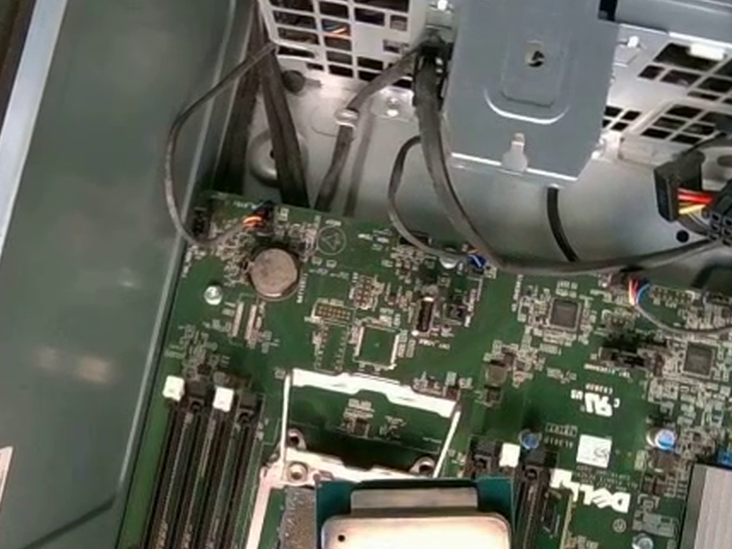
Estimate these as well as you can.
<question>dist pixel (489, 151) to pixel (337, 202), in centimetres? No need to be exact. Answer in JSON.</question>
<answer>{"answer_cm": 11}</answer>
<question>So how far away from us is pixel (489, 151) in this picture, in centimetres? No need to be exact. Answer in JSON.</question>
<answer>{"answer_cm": 21}</answer>
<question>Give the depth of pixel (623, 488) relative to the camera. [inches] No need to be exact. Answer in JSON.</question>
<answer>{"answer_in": 11}</answer>
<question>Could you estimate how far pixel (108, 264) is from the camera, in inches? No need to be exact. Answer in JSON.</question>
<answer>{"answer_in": 9}</answer>
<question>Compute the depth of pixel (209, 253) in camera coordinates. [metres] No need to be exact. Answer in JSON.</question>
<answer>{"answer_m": 0.29}</answer>
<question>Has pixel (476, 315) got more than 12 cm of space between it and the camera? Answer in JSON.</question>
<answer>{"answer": true}</answer>
